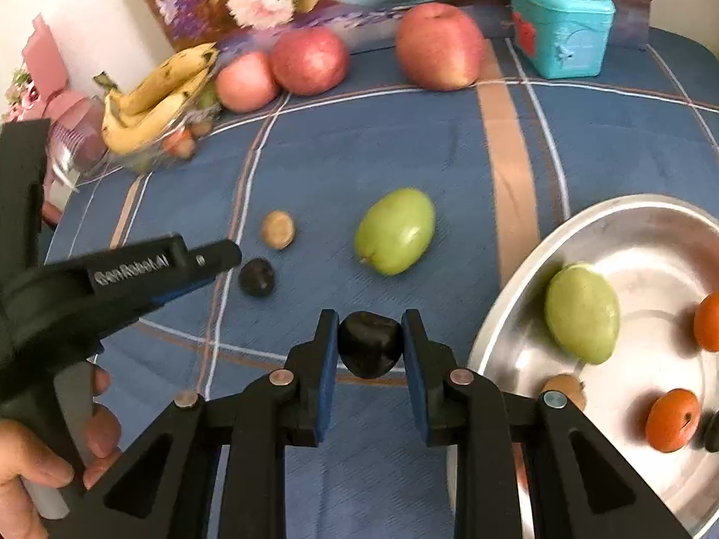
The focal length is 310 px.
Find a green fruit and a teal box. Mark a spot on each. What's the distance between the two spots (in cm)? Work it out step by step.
Green fruit: at (394, 234), depth ≈ 15.8 cm
Teal box: at (561, 30), depth ≈ 16.3 cm
Gap in the image plane ≈ 20.6 cm
Depth gap = 16.3 - 15.8 = 0.5 cm
Straight-line distance = √(gap in the image plane² + depth gap²) = √(20.6² + 0.5²) = 20.6 cm
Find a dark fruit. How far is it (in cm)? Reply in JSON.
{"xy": [369, 339], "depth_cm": 10.6}
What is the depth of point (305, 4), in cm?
25.3
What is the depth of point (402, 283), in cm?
17.6
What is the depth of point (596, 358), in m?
0.110
